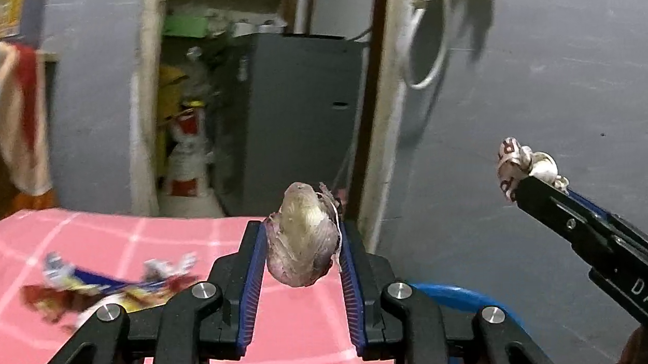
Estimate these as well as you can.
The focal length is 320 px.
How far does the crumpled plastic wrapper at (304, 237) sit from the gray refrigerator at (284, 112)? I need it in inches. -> about 44.2 in
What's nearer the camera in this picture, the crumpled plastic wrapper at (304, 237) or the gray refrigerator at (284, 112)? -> the crumpled plastic wrapper
